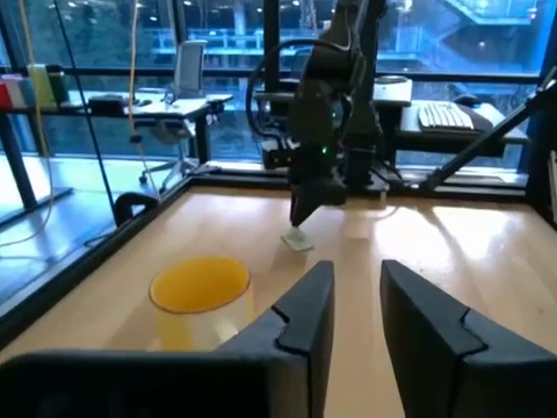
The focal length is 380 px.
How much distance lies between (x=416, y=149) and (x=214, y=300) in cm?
82.0

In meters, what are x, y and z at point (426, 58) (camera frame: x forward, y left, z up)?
(2.850, -1.163, 1.182)

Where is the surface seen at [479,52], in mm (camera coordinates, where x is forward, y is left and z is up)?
(2786, -1572, 1221)

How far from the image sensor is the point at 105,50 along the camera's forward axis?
316.2cm

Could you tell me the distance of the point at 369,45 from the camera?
0.592 m

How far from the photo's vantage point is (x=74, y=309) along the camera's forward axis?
46.7cm

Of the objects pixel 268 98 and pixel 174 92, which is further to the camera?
pixel 174 92

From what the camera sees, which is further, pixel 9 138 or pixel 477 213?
pixel 9 138

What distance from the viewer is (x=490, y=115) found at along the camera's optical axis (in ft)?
3.755

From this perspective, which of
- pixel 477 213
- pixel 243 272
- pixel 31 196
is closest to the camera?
pixel 243 272

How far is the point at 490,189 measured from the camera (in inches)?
29.42

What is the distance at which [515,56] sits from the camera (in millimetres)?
2757

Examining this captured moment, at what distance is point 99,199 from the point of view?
8.875 ft

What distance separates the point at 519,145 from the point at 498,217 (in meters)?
0.397

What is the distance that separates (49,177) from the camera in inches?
113.83

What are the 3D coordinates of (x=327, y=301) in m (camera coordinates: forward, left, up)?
(0.081, -0.011, -0.020)

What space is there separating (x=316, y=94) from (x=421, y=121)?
68.7cm

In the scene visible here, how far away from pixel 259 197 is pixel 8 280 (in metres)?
1.629

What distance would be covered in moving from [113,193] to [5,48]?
169.3 centimetres

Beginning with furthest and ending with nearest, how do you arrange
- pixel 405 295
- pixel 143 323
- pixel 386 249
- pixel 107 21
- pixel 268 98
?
pixel 107 21, pixel 268 98, pixel 386 249, pixel 143 323, pixel 405 295

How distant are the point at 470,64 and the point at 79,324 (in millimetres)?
3210

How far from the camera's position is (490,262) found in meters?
0.528

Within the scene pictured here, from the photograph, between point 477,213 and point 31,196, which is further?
point 31,196
